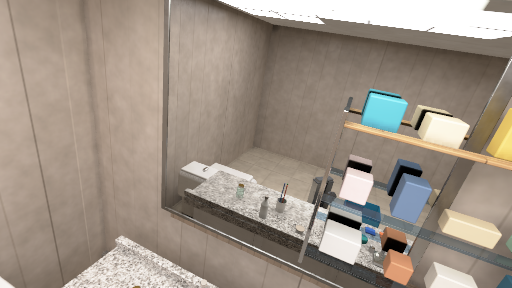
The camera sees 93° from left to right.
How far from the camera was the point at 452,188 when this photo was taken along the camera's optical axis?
108.2cm

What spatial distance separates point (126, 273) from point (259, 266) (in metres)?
0.869

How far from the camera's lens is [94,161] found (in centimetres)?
213.6

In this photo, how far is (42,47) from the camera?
156.3cm

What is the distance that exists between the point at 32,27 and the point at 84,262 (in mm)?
2053

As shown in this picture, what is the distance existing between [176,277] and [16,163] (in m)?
1.299

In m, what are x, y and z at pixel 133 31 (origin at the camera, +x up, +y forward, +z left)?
(0.737, 1.606, 0.803)

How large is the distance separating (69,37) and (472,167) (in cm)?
247.5

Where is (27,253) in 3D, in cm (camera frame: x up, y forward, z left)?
(-82.3, 184.2, 171.7)

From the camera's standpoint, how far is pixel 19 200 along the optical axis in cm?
169.2

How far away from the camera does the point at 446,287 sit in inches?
43.21

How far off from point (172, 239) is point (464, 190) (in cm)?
201.8

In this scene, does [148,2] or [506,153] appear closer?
[506,153]

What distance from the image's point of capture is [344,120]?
0.976 metres

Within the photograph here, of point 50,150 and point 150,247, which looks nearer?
point 50,150

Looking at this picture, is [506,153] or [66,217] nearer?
[506,153]

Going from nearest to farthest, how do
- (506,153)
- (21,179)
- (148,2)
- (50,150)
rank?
(506,153), (148,2), (21,179), (50,150)

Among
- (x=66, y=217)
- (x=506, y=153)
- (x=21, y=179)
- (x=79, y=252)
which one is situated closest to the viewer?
(x=506, y=153)

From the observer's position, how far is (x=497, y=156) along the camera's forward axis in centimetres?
89.1

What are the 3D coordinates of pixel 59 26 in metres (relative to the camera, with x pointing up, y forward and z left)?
(0.774, 1.614, 1.294)

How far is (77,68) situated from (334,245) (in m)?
2.079

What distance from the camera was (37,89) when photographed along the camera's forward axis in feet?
5.259

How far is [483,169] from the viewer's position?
1085 mm
